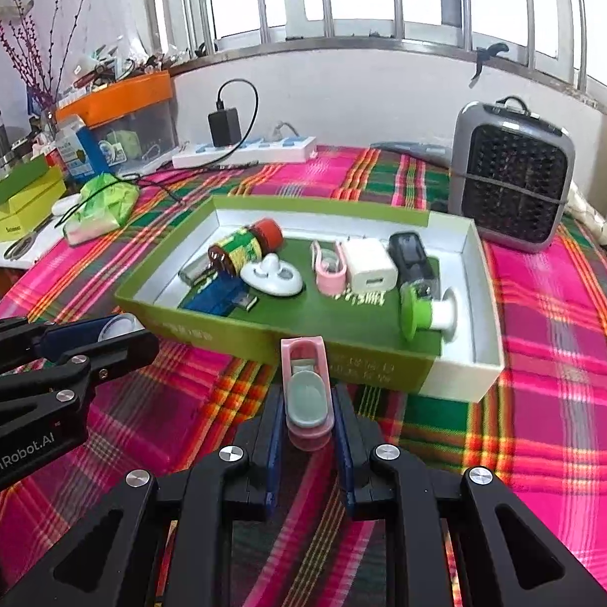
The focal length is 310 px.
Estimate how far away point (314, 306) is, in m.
0.208
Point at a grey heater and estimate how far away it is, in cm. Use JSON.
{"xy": [512, 159], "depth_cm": 18.7}
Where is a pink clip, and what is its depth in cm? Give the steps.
Pixel: (329, 278)
Endpoints: (313, 269), (346, 268)
Size in pixels = √((346 − 313)² + (269 − 268)²) = 33 px
Actual size ≈ 2.3 cm
Distance = focal length × actual size ÷ size in pixels = 310 × 2.3 ÷ 33 = 21.6 cm
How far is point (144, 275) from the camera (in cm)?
20.9
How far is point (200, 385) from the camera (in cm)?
17.3
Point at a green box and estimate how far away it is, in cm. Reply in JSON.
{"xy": [459, 368], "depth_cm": 13.1}
